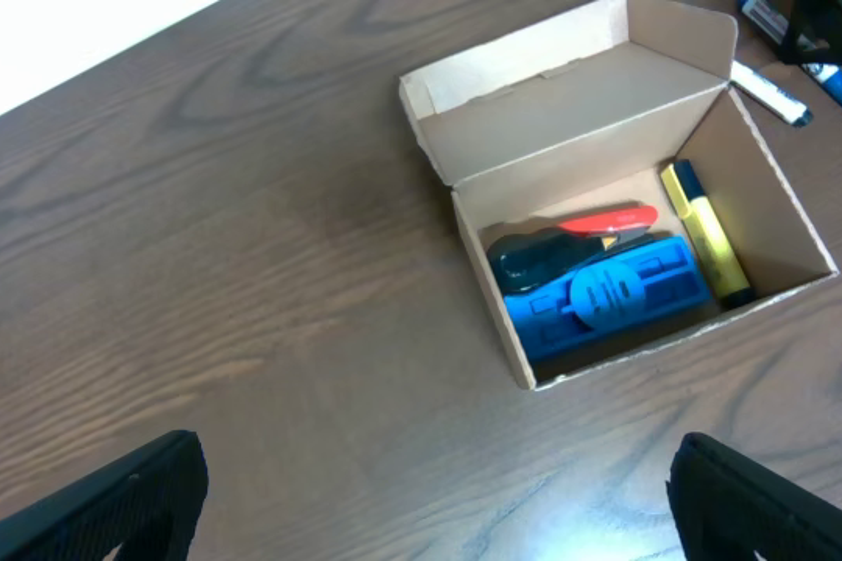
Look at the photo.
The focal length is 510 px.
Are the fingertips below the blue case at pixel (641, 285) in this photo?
Yes.

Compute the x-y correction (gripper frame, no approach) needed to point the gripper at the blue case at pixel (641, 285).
6.0 inches to the right, 3.7 inches down.

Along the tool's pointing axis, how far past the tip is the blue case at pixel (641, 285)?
Around 10.2 inches.

